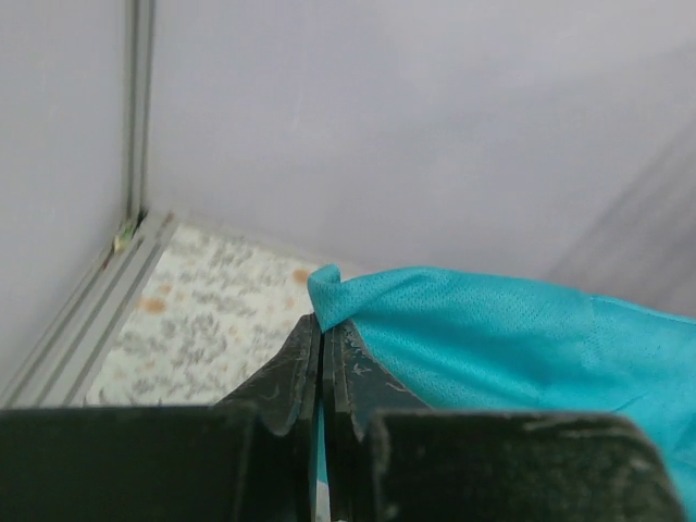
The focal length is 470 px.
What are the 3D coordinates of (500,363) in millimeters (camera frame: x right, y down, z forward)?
(56, 38, 171)

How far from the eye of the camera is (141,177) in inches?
30.94

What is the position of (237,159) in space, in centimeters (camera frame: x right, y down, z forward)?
(-18.0, -16.5, 75.7)

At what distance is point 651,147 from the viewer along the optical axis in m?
0.688

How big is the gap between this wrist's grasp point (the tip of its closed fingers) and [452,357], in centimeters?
4.8

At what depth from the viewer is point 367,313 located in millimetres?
147

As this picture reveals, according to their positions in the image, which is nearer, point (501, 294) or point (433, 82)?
point (501, 294)

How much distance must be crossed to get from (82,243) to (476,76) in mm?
609

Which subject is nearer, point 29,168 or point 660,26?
point 29,168

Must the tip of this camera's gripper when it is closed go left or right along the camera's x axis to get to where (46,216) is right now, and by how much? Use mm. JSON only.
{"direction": "left", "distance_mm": 355}

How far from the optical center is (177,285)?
73.1 centimetres

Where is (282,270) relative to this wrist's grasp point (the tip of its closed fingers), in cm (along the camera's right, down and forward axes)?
(-11.1, -0.4, 68.1)

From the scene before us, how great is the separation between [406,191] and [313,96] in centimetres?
21.4

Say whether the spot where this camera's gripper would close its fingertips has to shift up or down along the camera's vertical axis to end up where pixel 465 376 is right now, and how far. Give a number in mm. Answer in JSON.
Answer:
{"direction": "down", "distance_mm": 21}

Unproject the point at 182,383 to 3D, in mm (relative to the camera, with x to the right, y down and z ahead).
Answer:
(-223, 165, 620)

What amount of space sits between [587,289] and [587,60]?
440 millimetres

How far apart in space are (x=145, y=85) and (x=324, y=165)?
28.8 centimetres

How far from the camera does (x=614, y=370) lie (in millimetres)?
185

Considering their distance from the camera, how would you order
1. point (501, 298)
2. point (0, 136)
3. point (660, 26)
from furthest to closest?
point (660, 26) → point (0, 136) → point (501, 298)

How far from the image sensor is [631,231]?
2.587 ft

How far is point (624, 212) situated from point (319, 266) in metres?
0.520

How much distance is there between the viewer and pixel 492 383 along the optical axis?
16.9 cm

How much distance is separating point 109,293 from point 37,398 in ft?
0.600

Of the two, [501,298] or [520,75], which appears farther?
[520,75]

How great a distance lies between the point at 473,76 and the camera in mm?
641

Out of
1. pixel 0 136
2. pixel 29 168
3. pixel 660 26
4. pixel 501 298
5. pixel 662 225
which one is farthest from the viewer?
pixel 662 225

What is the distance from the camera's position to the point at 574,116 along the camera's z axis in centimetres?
66.6
